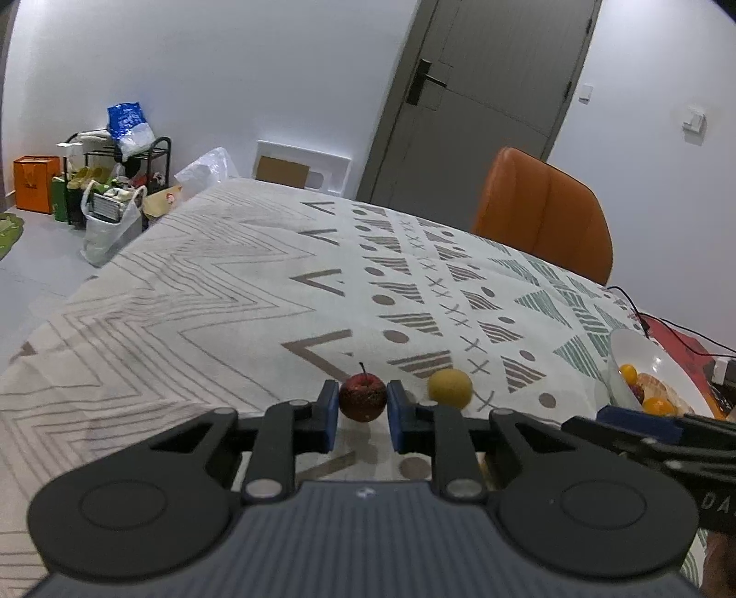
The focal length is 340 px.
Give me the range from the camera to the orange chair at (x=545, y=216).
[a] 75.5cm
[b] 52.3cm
[a]
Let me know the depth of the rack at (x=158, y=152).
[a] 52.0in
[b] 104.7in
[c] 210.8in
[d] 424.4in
[a]
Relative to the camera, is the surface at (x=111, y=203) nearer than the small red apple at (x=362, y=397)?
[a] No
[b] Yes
[a]
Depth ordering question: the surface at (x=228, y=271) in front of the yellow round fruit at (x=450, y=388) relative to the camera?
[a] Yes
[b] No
[b]
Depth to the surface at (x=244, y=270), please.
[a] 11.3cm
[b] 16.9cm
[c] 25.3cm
[c]
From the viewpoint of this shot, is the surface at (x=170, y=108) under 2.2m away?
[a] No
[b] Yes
[b]
